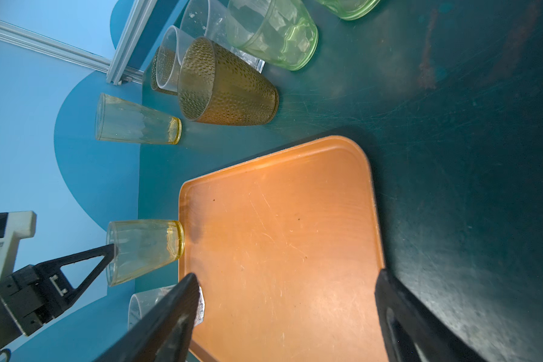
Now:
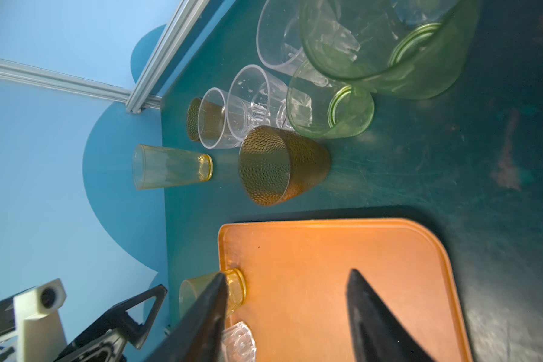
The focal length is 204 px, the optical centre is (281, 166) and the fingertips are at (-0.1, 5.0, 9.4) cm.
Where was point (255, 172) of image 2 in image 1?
[195, 98]
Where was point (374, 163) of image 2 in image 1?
[315, 92]
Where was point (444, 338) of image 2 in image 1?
[364, 255]
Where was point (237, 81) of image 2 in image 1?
[188, 12]
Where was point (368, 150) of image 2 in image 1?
[311, 80]
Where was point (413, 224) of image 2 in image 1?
[342, 140]
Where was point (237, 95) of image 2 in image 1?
[191, 32]
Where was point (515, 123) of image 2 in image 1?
[434, 22]
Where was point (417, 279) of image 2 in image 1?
[345, 199]
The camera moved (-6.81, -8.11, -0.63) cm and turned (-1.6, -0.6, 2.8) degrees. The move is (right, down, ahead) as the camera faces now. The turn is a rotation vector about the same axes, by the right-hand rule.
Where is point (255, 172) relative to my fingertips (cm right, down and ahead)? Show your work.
Same point in image 1: (195, 98)
Lens distortion: small
Without the rotation = (195, 98) rotated by (1.6, 0.6, -2.8) degrees = (193, 96)
Shift in y = 96 - 172 = -76 px
Pixels from centre = 96 - 166 = -70 px
Depth = (focal length * move down - pixels from centre * move ahead) / shift = (204 * (-8.11) - (-70) * (-0.63)) / (-76) = (-1654.44 - 44.1) / (-76) = -1698.54 / (-76) = 22.3 cm
Right of the camera = (x - centre x) * depth / focal length = (255 - 281) * 22.3 / 204 = -2.8 cm
Down from the camera = (y - centre y) * depth / focal length = (172 - 166) * 22.3 / 204 = 0.7 cm
Offset = (right, down, depth) - fingertips = (-2.8, 0.7, 22.3) - (-0.1, 5.0, 9.4) = (-2.7, -4.3, 12.9) cm
Between the fingers? no
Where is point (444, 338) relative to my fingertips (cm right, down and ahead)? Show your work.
Same point in image 1: (364, 255)
Lens distortion: small
Without the rotation = (364, 255) rotated by (1.6, 0.6, -2.8) degrees = (370, 245)
Shift in y = 245 - 338 = -93 px
Pixels from centre = 245 - 166 = 79 px
Depth = (focal length * move down - pixels from centre * move ahead) / shift = (204 * (-8.11) - 79 * (-0.63)) / (-93) = (-1654.44 - (-49.77)) / (-93) = -1604.67 / (-93) = 17.3 cm
Right of the camera ≈ 13.7 cm
Down from the camera ≈ 13.7 cm
Offset = (right, down, depth) - fingertips = (13.7, 13.7, 17.3) - (-0.1, 5.0, 9.4) = (13.8, 8.7, 7.9) cm
Between the fingers? no
